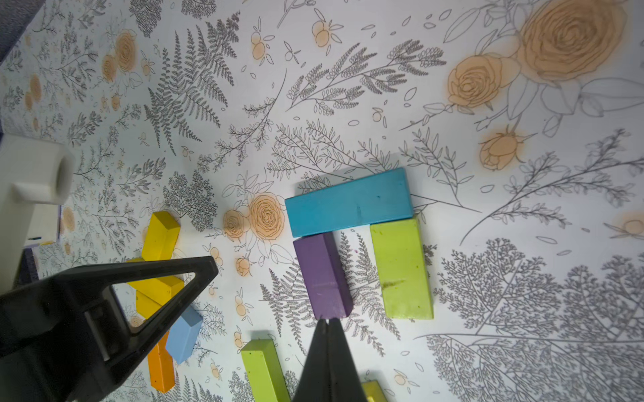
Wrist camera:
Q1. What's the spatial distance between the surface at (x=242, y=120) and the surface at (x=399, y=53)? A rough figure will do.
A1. 135 mm

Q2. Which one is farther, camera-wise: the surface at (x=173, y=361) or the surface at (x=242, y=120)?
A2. the surface at (x=173, y=361)

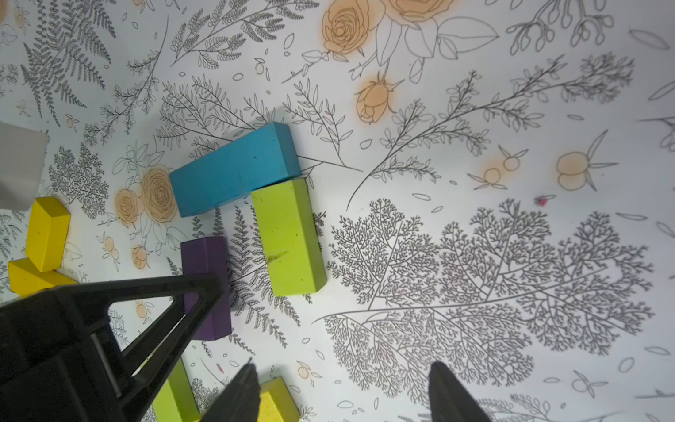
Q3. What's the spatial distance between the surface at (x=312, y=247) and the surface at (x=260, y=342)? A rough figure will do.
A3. 85 mm

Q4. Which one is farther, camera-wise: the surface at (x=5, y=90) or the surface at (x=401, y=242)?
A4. the surface at (x=5, y=90)

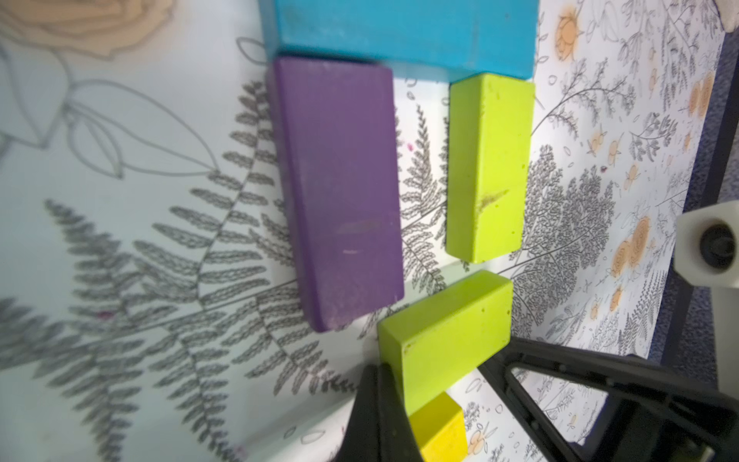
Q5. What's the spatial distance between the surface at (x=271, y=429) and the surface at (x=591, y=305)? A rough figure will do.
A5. 239 mm

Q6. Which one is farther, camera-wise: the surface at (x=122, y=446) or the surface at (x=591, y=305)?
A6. the surface at (x=591, y=305)

